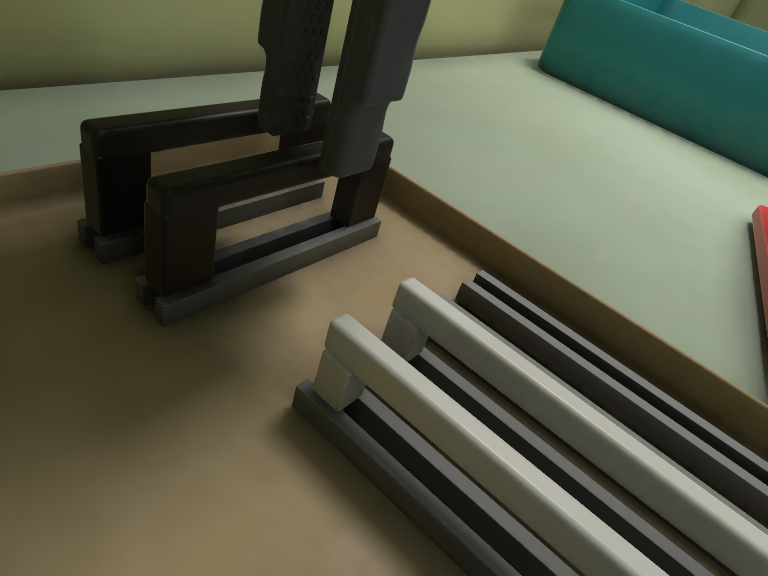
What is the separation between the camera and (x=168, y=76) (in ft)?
1.228

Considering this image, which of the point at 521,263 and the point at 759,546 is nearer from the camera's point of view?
the point at 759,546

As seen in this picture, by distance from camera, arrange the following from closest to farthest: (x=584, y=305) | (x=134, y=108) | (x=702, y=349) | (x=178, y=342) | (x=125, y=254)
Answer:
(x=178, y=342) → (x=125, y=254) → (x=584, y=305) → (x=702, y=349) → (x=134, y=108)

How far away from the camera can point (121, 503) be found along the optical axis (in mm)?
138

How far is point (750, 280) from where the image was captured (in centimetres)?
35.2

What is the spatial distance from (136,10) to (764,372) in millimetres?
412

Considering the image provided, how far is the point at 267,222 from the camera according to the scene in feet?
0.828

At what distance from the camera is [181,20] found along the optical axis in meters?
0.358

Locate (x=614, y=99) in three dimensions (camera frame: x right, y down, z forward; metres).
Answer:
(0.267, -0.218, 0.621)

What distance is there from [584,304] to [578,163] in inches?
9.23

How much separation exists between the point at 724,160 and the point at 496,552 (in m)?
0.577

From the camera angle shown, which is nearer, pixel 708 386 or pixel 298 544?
pixel 298 544

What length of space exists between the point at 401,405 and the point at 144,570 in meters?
0.074

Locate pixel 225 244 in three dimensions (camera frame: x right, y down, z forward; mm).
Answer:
(-68, -19, 231)

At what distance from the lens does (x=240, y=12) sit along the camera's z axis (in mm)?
388

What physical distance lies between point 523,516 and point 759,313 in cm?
27.0

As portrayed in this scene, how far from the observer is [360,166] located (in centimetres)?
19.5

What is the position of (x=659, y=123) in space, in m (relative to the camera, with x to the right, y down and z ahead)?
(0.309, -0.184, 0.601)

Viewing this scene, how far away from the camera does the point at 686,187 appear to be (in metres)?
0.466

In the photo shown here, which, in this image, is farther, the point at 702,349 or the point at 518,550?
the point at 702,349

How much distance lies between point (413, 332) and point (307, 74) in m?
0.104

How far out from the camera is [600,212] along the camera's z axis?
1.229ft

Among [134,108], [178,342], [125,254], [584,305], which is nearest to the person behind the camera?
[178,342]
